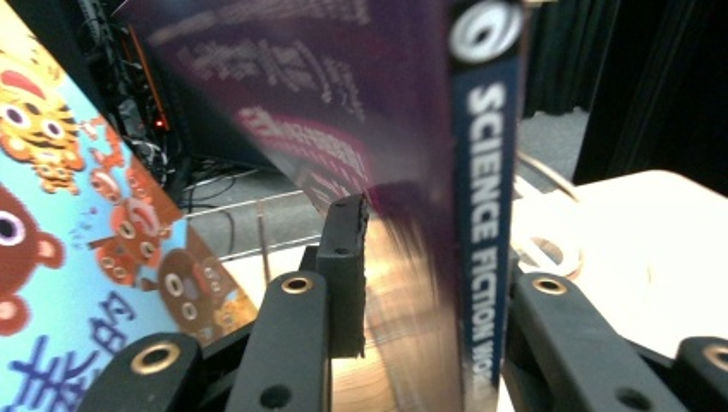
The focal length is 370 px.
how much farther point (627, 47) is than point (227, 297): 89.3 cm
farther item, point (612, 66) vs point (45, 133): point (612, 66)
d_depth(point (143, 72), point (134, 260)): 138.5 cm
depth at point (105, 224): 15.5 cm
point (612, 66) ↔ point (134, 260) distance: 141.2 cm
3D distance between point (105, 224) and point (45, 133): 4.1 cm
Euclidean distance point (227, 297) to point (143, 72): 167.5 cm
